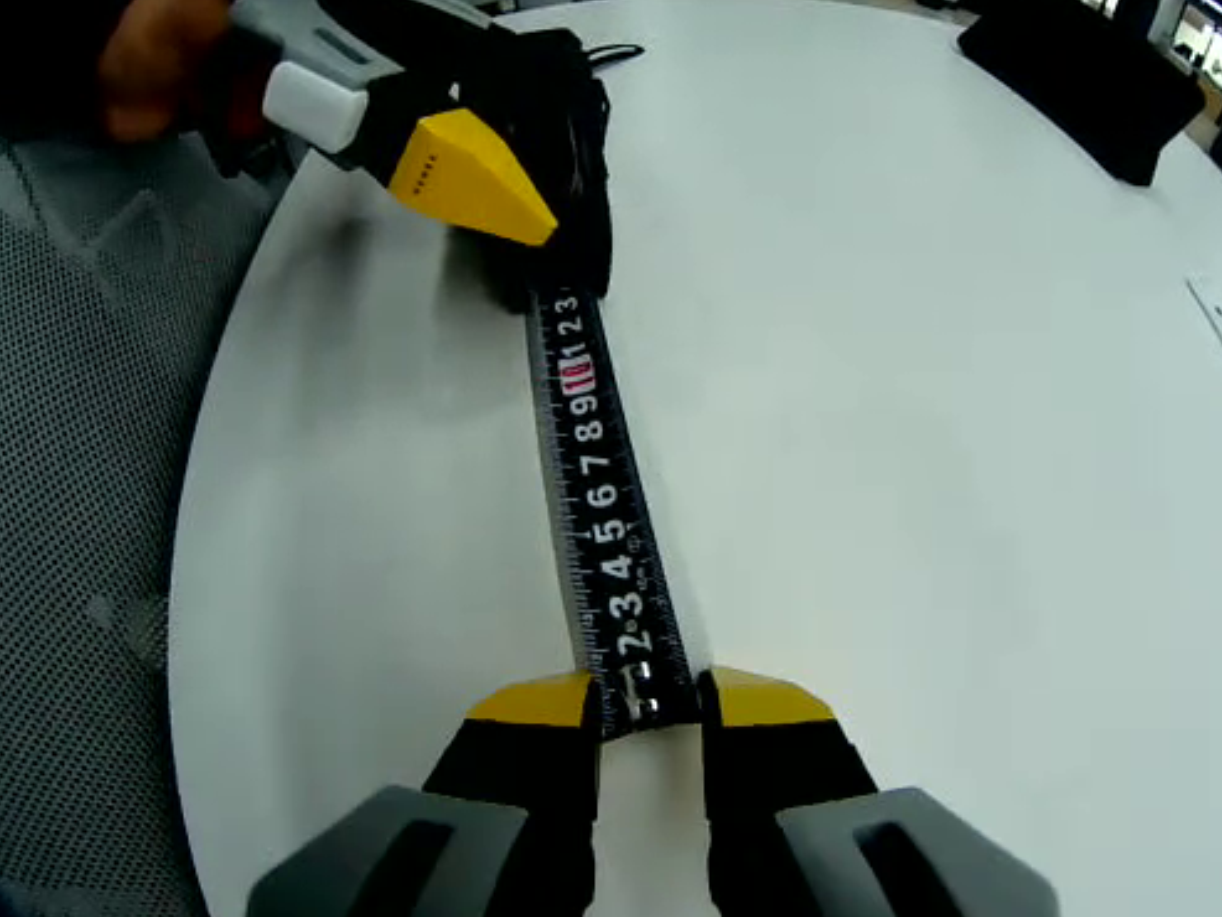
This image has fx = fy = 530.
how wide the black tape measure is?

approximately 24 mm

